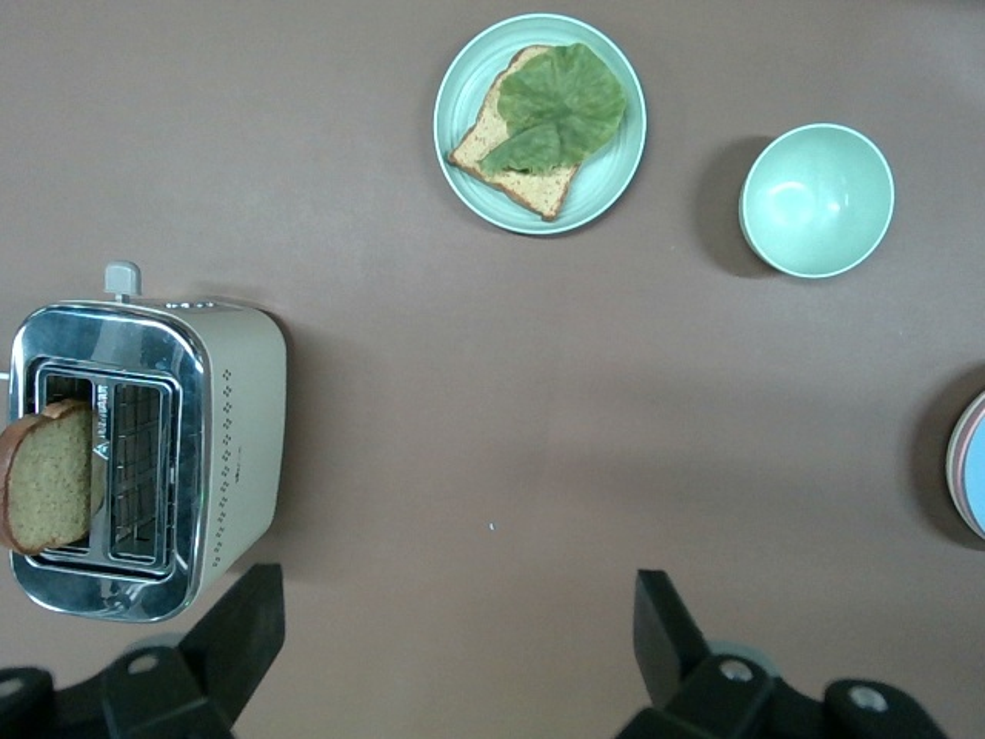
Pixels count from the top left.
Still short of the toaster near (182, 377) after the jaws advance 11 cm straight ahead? Yes
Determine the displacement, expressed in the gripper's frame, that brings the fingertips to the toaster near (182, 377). Left by 22.3 cm, up by 3.7 cm, forward by 27.8 cm
